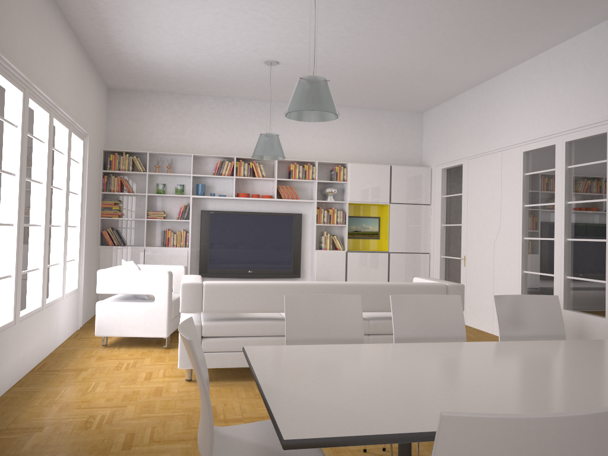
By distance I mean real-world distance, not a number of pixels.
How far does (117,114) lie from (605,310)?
7.21 metres

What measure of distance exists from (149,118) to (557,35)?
19.5 feet

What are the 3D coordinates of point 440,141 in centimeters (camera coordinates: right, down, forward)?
(227, -126, 877)

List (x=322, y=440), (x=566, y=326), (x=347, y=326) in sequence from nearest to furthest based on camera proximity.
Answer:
(x=322, y=440)
(x=347, y=326)
(x=566, y=326)

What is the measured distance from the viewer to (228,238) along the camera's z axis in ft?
28.0

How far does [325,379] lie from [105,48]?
5.76m

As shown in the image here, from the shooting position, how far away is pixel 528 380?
2.13 metres

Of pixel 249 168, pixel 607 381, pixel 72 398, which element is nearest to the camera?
pixel 607 381

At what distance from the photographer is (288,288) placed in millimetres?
4620

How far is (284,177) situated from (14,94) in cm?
502

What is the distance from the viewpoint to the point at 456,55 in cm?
640

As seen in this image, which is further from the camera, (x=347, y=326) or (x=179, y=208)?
(x=179, y=208)

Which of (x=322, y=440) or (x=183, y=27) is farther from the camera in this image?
(x=183, y=27)

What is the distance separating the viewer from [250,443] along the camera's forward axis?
2066 mm

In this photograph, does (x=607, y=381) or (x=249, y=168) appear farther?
(x=249, y=168)

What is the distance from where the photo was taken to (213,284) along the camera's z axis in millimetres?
4492

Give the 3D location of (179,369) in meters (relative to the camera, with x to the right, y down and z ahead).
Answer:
(-1.16, 1.41, 4.88)

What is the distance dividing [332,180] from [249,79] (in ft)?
7.31

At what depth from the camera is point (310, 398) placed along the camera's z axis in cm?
183

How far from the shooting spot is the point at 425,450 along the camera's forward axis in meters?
3.19

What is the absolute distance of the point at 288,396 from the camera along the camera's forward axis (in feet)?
6.03

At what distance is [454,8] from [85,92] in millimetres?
4519

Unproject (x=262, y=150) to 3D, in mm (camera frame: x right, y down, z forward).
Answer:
(-527, -836, 6622)
